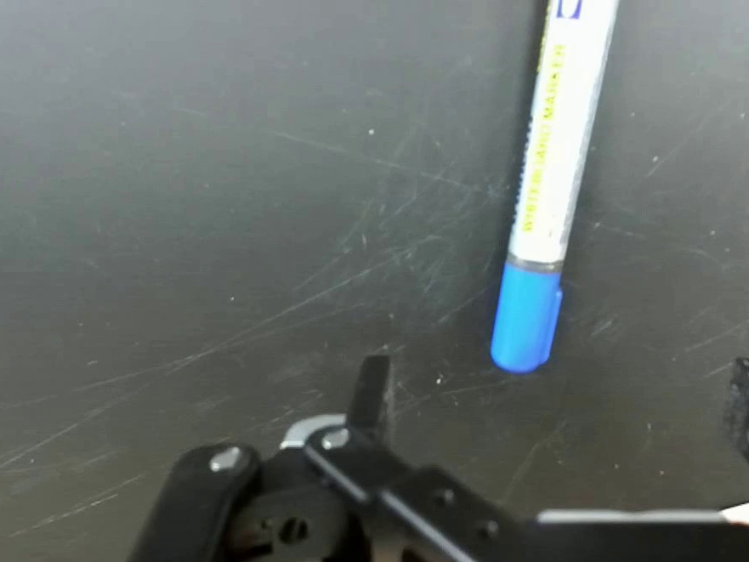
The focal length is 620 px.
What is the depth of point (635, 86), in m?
0.19
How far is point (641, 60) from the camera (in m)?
0.19
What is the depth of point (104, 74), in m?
0.18
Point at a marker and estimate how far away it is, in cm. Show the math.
Location: (544, 253)
Edges: (521, 177), (578, 188)
Span in pixels = sqrt((578 - 521)^2 + (188 - 177)^2) = 58 px
True span ≈ 1.7 cm
Distance = focal length * true span / span in pixels = 620 * 1.7 / 58 = 18.2 cm
